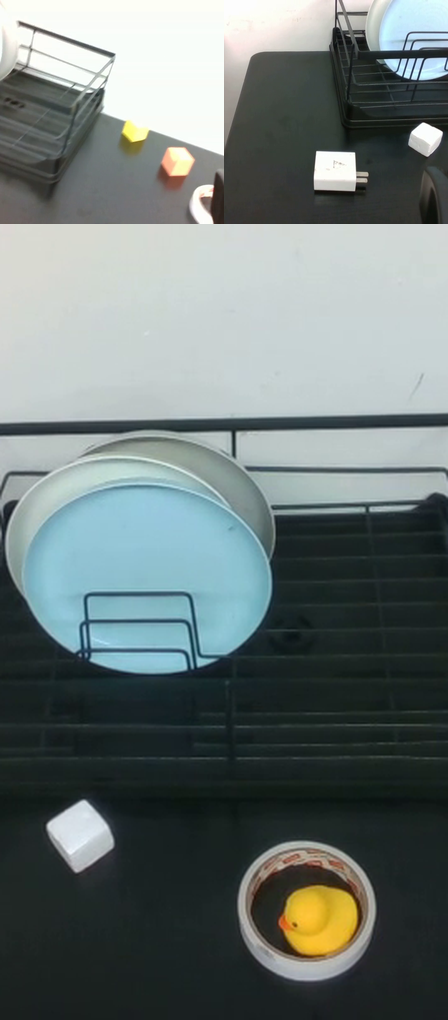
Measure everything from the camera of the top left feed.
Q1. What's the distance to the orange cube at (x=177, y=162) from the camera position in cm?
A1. About 55.8 centimeters

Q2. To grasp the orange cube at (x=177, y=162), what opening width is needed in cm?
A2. About 5.6 centimeters

